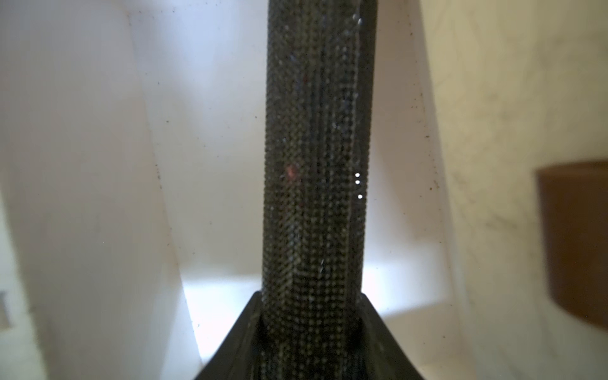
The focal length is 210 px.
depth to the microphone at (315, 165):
5.9 centimeters
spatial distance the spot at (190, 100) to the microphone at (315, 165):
9.3 centimeters
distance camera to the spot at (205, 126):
11.6 centimeters
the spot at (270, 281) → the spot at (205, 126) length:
8.9 centimeters
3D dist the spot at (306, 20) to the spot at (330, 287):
7.0 centimeters
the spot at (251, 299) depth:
7.3 centimeters
